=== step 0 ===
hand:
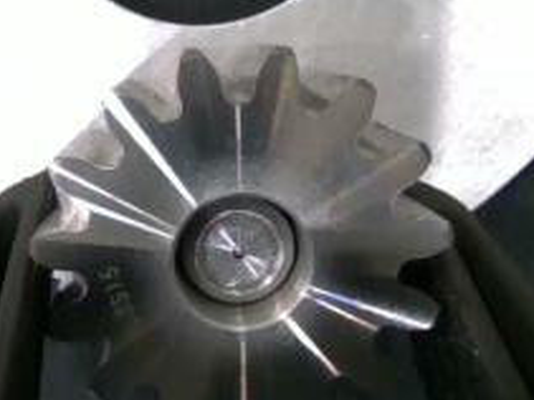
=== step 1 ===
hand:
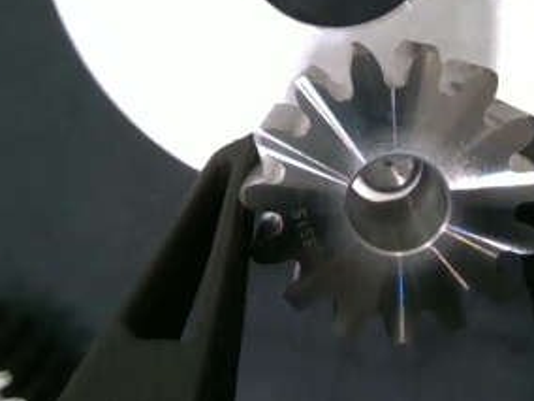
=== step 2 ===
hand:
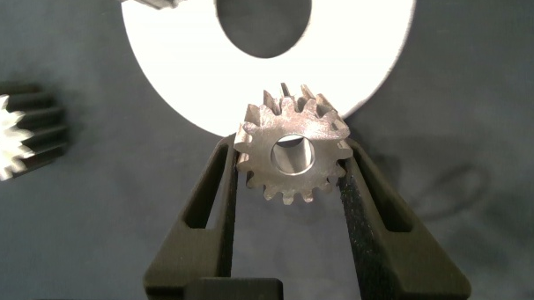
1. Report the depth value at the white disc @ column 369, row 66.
It's about 5.8 in away.
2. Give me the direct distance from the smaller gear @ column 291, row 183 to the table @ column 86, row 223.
Around 6.1 in, point to point.
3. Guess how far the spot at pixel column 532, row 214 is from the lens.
The spot at pixel column 532, row 214 sits about 6.7 in away.
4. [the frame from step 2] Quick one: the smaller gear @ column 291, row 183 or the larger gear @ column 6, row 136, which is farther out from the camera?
The larger gear, it's more distant.
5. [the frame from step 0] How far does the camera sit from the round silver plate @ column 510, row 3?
Close to 5.2 in.
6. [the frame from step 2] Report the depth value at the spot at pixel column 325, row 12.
5.6 in or so.
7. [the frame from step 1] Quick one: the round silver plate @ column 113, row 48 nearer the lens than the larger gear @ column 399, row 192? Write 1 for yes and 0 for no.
0
